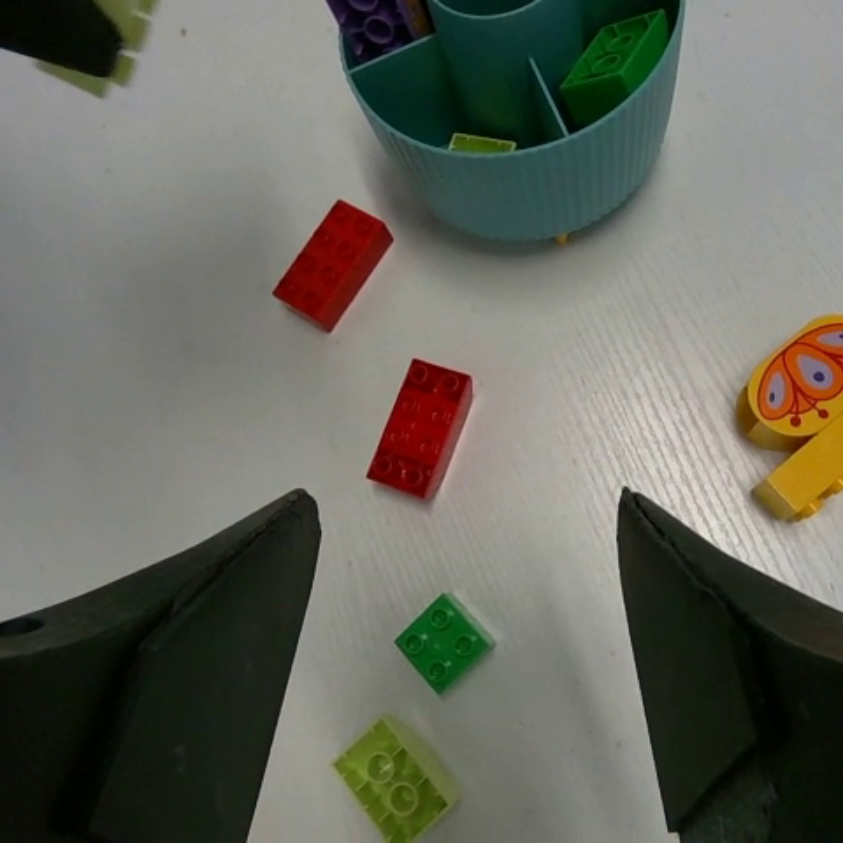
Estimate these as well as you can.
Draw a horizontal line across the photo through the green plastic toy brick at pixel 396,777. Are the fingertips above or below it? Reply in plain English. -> In the photo, the fingertips are above the green plastic toy brick at pixel 396,777.
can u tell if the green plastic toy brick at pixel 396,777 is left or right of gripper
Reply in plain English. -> In this image, the green plastic toy brick at pixel 396,777 sits on the gripper's left.
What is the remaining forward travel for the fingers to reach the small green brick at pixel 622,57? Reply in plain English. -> The forward distance from the fingertips along the approach axis to the small green brick at pixel 622,57 is 9.0 in.
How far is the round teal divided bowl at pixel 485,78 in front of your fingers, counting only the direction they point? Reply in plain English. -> Moving straight along its axis, the tool tip reaches the level of the round teal divided bowl at pixel 485,78 after 8.7 in.
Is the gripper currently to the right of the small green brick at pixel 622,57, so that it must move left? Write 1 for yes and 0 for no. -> 0
